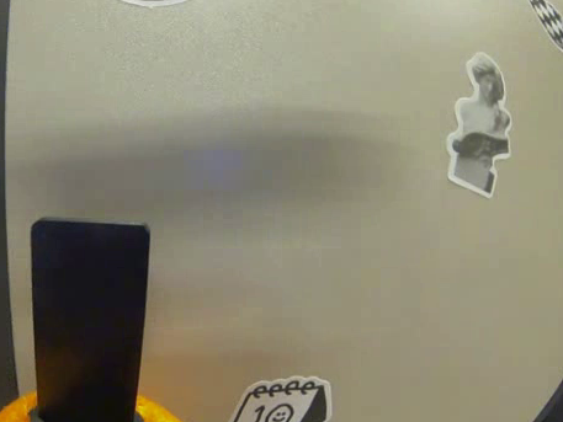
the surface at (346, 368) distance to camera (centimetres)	15.6
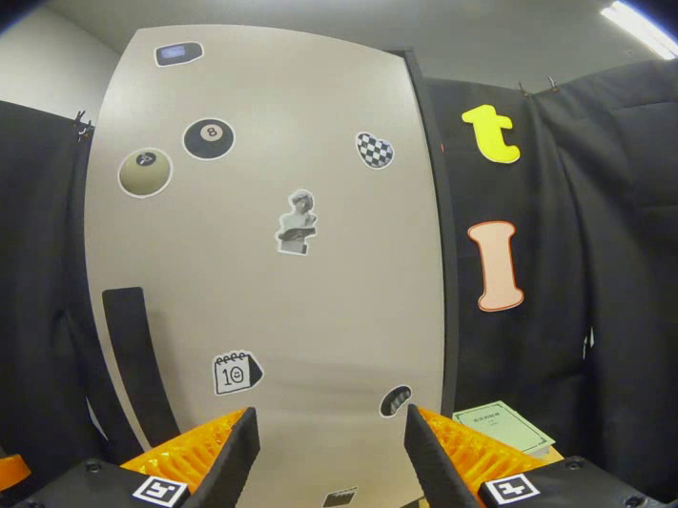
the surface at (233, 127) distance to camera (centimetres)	22.4
